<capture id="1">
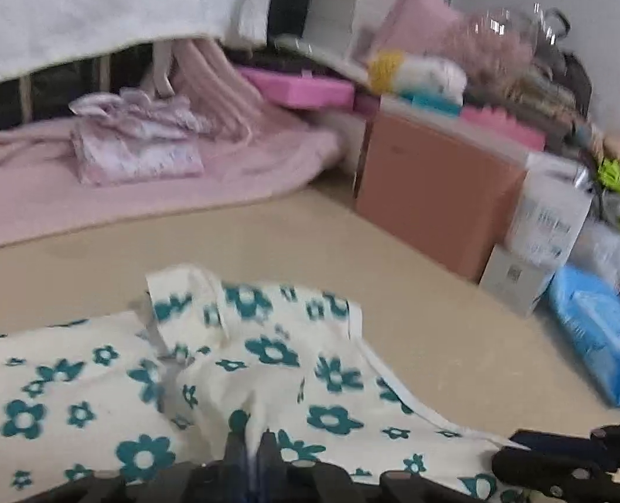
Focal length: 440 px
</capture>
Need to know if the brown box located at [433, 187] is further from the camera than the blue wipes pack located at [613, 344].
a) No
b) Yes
b)
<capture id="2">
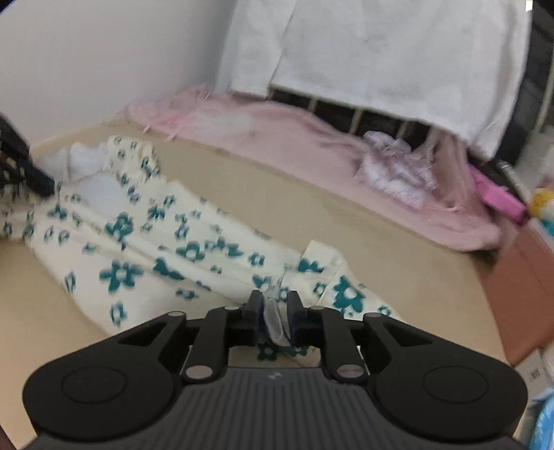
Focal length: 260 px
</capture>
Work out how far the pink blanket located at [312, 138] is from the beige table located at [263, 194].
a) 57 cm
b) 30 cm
b)
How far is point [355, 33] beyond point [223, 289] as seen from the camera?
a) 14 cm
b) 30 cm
b)
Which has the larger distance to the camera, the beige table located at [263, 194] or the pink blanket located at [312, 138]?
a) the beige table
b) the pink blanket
b)
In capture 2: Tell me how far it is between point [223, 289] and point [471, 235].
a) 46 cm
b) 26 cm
a)
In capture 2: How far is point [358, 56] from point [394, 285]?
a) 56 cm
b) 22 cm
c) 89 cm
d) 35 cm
a)
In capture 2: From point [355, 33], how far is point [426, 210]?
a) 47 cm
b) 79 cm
a)
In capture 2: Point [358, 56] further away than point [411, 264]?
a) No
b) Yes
b)
